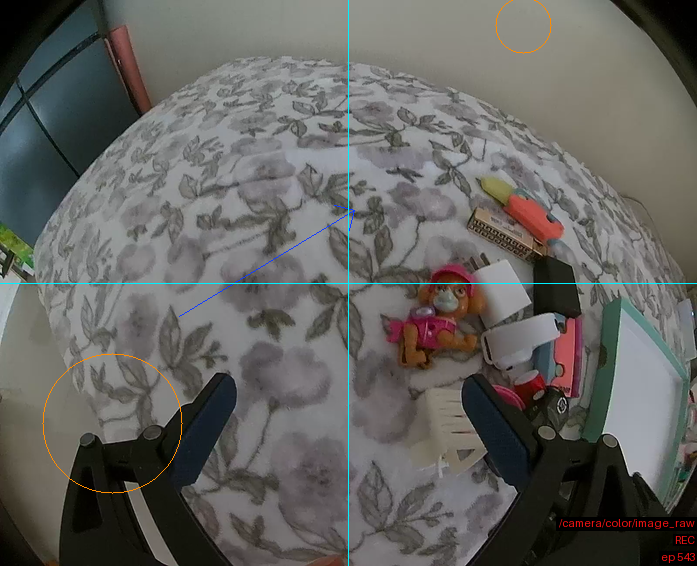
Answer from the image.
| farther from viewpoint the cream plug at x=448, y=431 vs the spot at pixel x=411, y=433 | the spot at pixel x=411, y=433 |
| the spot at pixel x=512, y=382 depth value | 6.9 inches |
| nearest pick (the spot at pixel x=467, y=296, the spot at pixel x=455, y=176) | the spot at pixel x=467, y=296 |
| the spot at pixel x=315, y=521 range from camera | 5.5 inches |
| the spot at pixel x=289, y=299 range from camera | 7.8 inches |
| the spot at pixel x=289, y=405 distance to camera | 6.7 inches |
